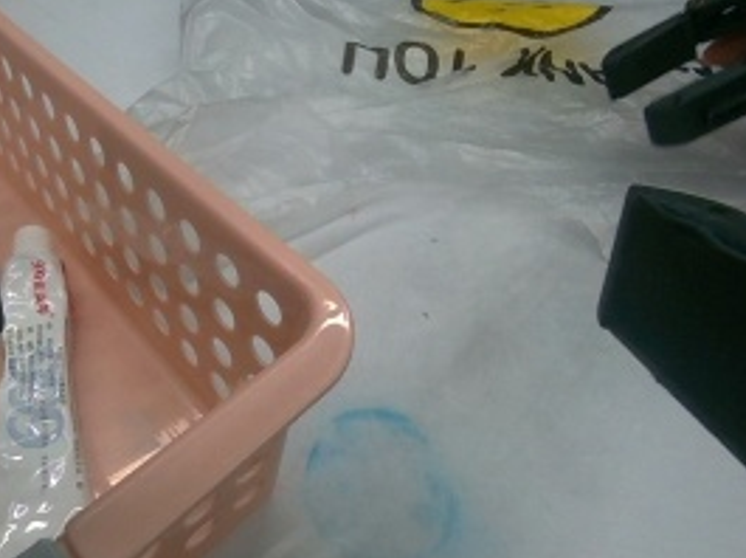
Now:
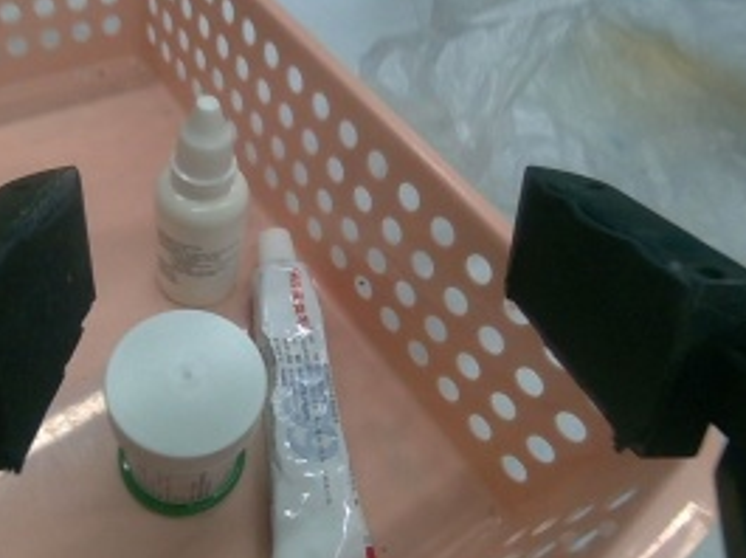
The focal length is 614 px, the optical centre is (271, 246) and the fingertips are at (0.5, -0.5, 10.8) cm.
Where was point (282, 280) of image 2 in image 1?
[25, 273]
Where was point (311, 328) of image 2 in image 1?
[51, 315]
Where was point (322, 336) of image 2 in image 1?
[61, 321]
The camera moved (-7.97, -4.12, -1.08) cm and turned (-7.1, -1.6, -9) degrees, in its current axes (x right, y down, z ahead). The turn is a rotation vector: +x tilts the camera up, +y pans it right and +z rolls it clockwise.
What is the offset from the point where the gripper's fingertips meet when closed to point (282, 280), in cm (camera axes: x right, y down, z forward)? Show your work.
Same point in image 1: (25, 273)
Lens distortion: small
Without the rotation = (25, 273) rotated by (7.1, 1.6, 9) degrees = (48, 160)
Parallax in x = 48 - 282 = -234 px
Pixels from centre = 48 - 271 = -223 px
Depth = (focal length * move right - pixels from centre * move ahead) / parallax = (614 * (-7.97) - (-223) * (-1.08)) / (-234) = (-4893.58 - 240.84) / (-234) = -5134.42 / (-234) = 21.9 cm
Right of the camera = (x - centre x) * depth / focal length = (282 - 271) * 21.9 / 614 = 0.4 cm
Down from the camera = (y - centre y) * depth / focal length = (280 - 246) * 21.9 / 614 = 1.2 cm
Offset = (right, down, depth) - fingertips = (0.4, 1.2, 21.9) - (0.5, -0.5, 10.8) = (-0.1, 1.7, 11.1) cm
Would closing now pinch that exact spot? no
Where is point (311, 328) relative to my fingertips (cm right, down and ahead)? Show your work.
Same point in image 1: (51, 315)
Lens distortion: small
Without the rotation = (51, 315) rotated by (7.1, 1.6, 9) degrees = (69, 205)
Parallax in x = 69 - 311 = -242 px
Pixels from centre = 69 - 271 = -202 px
Depth = (focal length * move right - pixels from centre * move ahead) / parallax = (614 * (-7.97) - (-202) * (-1.08)) / (-242) = (-4893.58 - 218.16) / (-242) = -5111.74 / (-242) = 21.1 cm
Right of the camera = (x - centre x) * depth / focal length = (311 - 271) * 21.1 / 614 = 1.4 cm
Down from the camera = (y - centre y) * depth / focal length = (328 - 246) * 21.1 / 614 = 2.8 cm
Offset = (right, down, depth) - fingertips = (1.4, 2.8, 21.1) - (0.5, -0.5, 10.8) = (0.9, 3.3, 10.3) cm
Would closing now pinch that exact spot? no
